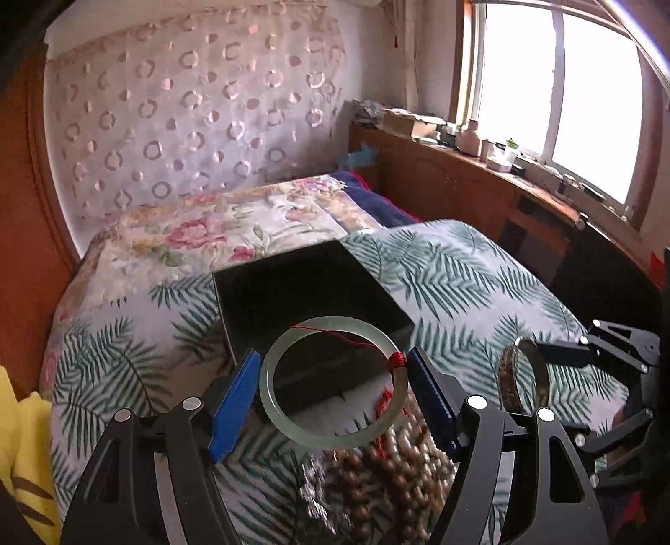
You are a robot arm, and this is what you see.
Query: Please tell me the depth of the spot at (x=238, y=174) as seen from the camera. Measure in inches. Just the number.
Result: 69.4
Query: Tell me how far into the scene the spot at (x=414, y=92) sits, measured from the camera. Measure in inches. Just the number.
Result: 61.3
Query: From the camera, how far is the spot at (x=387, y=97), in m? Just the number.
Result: 1.769
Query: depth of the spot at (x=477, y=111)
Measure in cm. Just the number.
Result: 139.2
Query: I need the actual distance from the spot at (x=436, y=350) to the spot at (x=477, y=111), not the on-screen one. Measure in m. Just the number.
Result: 2.044
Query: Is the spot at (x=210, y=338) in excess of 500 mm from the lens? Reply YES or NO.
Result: NO
